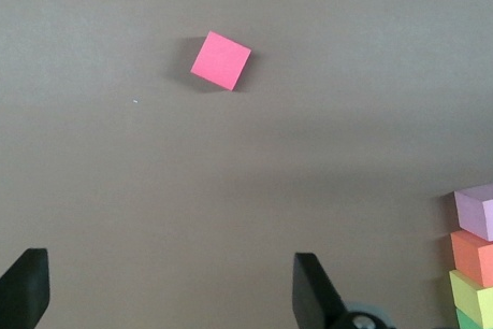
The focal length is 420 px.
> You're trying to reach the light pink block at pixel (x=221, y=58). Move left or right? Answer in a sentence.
To bring the tool in line with the light pink block at pixel (x=221, y=58), nudge it right.
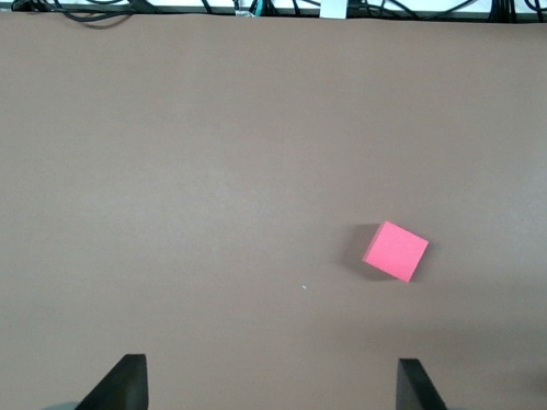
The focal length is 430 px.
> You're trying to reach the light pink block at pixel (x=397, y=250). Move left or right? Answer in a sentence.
To bring the tool in line with the light pink block at pixel (x=397, y=250), nudge it right.
